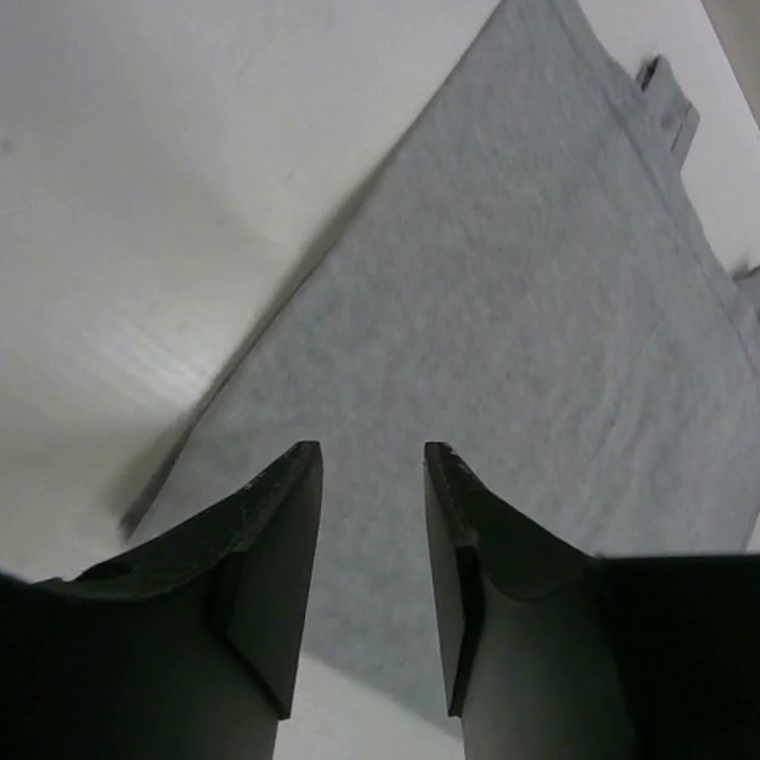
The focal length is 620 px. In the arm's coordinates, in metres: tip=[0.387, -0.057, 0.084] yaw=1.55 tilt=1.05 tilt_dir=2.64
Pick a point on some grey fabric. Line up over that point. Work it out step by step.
Grey fabric: at (522, 302)
Spot straight below the gripper: (242, 438)
Error right in the image ≈ 0.136 m
Error up in the image ≈ 0.055 m
Image right, in the arm's axes = (cos(yaw), sin(yaw)) = (cos(1.55), sin(1.55)) = (0.021, 1.000)
Image up, in the arm's axes = (-sin(yaw), cos(yaw)) = (-1.000, 0.021)
Move = error right * image right + error up * image up = 0.136 * (0.021, 1.000) + 0.055 * (-1.000, 0.021) = (-0.052, 0.137) m
New position = tip + move = (0.387, -0.057) + (-0.052, 0.137) = (0.335, 0.080) m
Distance to move = sqrt((-0.052)^2 + 0.137^2) = 0.147 m
Lined up before moving (within 0.02 m)? 0.147 >= 0.02, so no
